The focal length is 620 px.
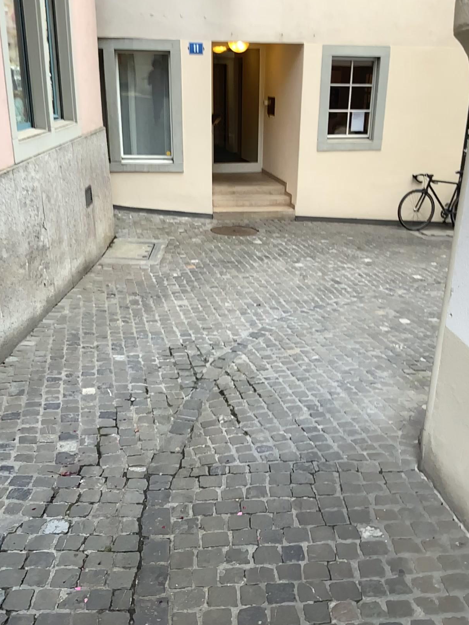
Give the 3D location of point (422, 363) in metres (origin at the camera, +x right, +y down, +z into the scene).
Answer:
(1.35, 0.36, 4.45)

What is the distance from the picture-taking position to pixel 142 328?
4951 millimetres

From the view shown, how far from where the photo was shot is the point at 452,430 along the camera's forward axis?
263 centimetres

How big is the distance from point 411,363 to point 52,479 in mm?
2650

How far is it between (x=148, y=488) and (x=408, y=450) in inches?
51.4

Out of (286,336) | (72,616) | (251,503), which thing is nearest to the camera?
(72,616)

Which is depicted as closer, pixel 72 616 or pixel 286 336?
pixel 72 616

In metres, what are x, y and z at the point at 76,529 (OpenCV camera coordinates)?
(-0.63, 0.87, 2.52)

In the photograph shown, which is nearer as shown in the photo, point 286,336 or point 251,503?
point 251,503

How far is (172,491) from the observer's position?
281cm

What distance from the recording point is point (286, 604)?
2.12m

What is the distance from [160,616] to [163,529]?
0.47 m

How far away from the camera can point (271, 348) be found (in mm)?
4624

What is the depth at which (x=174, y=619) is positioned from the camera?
6.81 feet

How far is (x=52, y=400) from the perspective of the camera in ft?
12.0

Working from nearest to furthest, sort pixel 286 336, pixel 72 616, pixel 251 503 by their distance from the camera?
pixel 72 616
pixel 251 503
pixel 286 336

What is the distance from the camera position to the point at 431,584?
7.17ft

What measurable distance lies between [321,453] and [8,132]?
290 centimetres

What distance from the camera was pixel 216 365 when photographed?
429 centimetres

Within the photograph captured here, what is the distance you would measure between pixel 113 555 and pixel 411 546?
3.71 feet

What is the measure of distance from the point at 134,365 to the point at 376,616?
255 centimetres

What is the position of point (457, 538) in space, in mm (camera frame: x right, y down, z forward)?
(869, 877, 2424)
